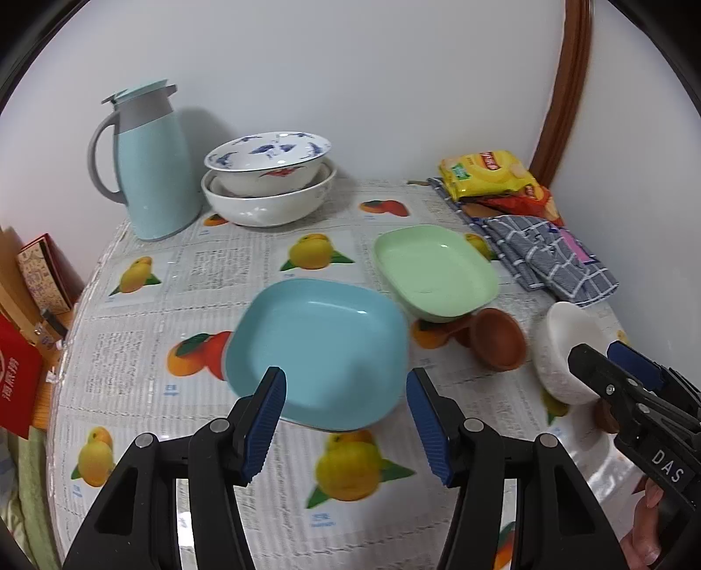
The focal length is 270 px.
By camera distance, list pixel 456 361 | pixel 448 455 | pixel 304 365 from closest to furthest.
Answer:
pixel 448 455 → pixel 304 365 → pixel 456 361

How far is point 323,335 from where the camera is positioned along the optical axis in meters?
0.244

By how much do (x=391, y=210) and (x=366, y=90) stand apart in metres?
0.234

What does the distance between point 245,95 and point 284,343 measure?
0.408 m

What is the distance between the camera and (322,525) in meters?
0.148

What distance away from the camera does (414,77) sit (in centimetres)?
35.4

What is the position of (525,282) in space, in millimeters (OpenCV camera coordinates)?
(254, -32, 322)

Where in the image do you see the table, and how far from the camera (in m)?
[219, 272], 0.296 m

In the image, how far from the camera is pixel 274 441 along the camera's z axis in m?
0.190

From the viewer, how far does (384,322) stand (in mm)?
244

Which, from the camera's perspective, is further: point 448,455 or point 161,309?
point 161,309

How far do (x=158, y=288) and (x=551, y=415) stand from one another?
477 millimetres

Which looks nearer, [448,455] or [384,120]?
[448,455]

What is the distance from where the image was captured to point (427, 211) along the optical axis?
1.416 ft

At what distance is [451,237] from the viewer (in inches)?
13.37

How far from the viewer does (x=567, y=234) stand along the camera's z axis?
0.387m

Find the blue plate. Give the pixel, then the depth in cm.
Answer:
[320, 347], 23.8 cm

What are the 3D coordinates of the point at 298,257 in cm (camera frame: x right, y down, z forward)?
(-5.7, -5.7, 31.3)

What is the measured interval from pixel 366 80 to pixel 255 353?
46.8 cm
